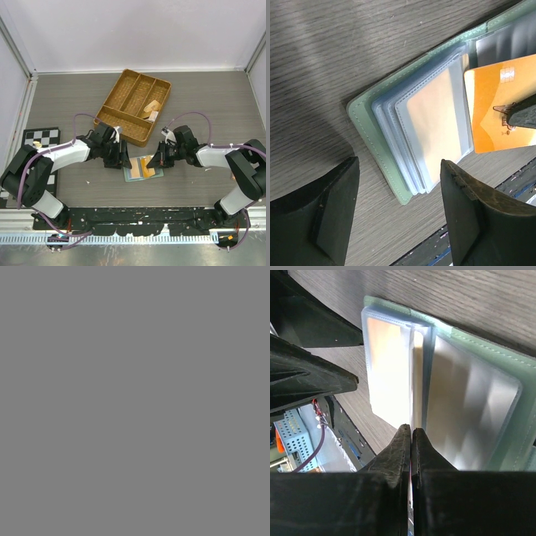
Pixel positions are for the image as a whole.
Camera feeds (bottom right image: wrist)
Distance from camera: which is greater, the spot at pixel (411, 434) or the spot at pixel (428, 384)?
spot at pixel (428, 384)
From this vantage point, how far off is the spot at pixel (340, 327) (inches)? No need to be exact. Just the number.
8
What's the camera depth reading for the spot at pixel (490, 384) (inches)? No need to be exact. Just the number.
4
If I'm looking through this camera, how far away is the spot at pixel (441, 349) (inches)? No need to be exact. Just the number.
5
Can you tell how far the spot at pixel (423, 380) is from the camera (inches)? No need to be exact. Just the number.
6
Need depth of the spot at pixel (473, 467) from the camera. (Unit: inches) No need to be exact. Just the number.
5
